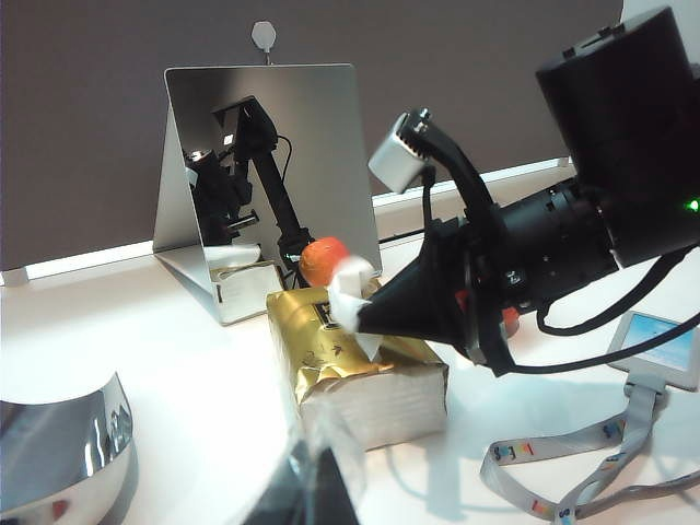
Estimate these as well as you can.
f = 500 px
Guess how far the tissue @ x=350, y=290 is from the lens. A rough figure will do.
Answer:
about 0.30 m
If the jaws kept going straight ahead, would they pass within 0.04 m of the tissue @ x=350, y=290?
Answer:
no
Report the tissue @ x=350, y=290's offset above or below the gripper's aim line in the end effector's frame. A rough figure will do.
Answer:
down 0.08 m
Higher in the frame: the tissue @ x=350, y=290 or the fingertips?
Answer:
the tissue @ x=350, y=290
